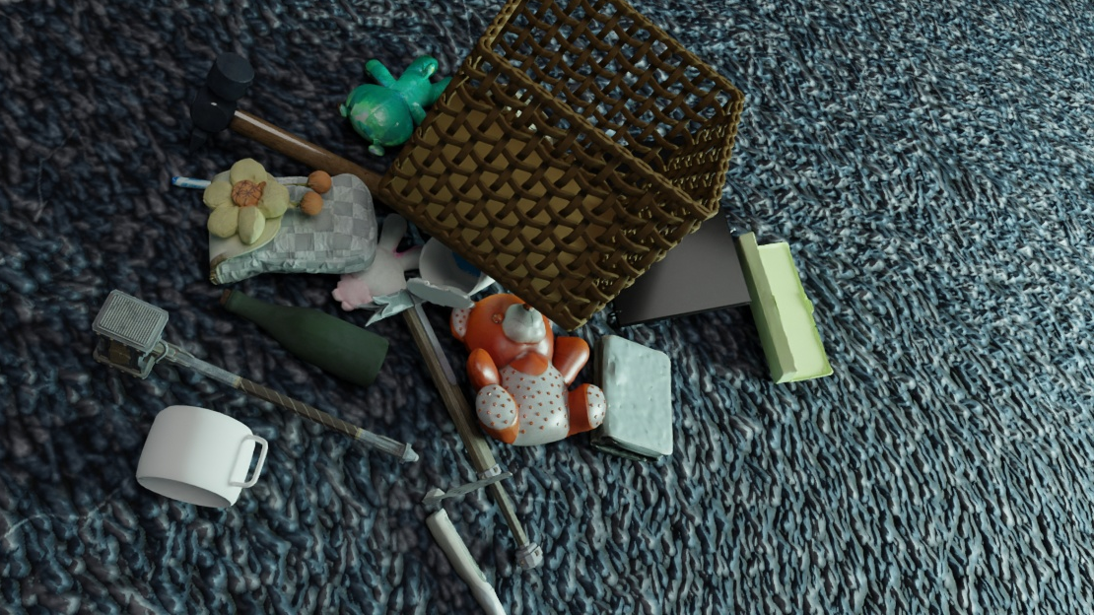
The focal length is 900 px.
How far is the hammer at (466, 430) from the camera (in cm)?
94.4
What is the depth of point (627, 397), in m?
1.00
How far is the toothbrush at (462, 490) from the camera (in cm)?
85.1
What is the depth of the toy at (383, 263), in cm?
98.5
